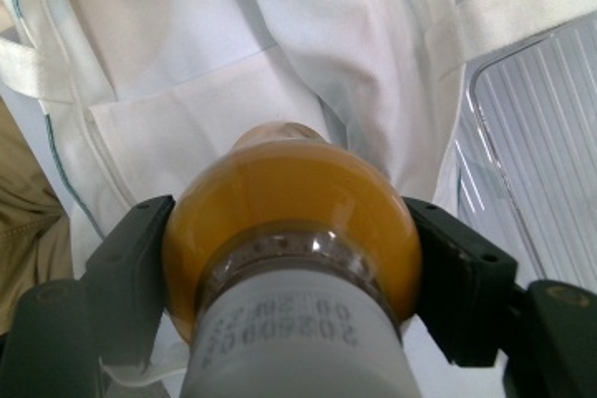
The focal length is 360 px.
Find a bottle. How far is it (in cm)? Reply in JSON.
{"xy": [292, 252], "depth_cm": 6.8}
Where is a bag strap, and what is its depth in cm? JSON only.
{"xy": [483, 25], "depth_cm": 14.2}
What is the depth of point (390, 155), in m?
0.17
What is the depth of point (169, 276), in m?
0.08
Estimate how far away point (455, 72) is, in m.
0.16
